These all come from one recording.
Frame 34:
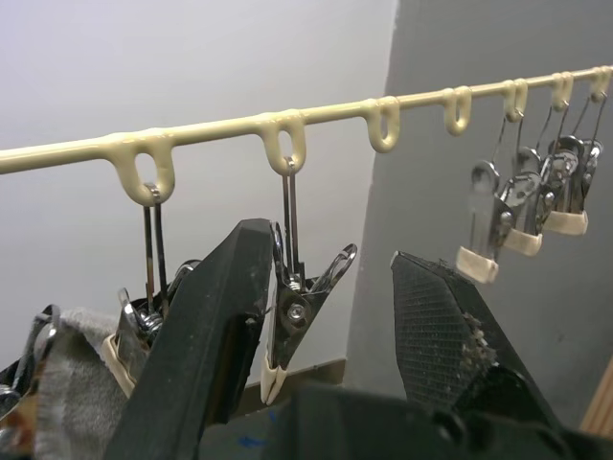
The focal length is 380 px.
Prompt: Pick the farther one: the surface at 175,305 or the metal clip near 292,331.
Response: the metal clip near 292,331

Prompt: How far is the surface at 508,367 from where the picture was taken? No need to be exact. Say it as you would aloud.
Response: six centimetres

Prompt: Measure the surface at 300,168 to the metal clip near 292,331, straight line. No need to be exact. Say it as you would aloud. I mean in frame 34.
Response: seven centimetres

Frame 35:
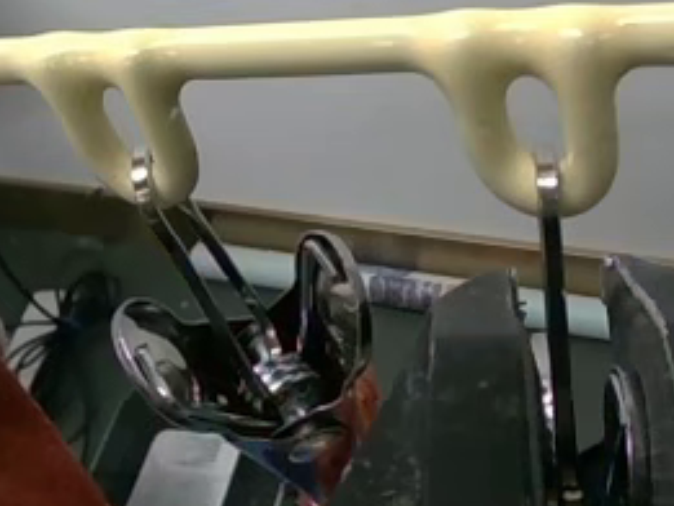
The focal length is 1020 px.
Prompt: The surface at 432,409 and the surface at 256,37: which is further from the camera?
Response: the surface at 256,37

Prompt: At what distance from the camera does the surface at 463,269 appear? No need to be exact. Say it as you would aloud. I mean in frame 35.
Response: one hundred seventeen centimetres

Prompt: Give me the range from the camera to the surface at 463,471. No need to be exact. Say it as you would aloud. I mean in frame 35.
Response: seven centimetres

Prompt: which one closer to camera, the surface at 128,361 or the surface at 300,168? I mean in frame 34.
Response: the surface at 128,361

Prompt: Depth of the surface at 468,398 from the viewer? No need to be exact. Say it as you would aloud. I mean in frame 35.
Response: seven centimetres

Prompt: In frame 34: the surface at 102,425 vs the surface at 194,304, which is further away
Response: the surface at 102,425

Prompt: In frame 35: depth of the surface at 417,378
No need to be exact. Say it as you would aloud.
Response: eight centimetres

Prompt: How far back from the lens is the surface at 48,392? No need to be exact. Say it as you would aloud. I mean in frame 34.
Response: thirteen centimetres

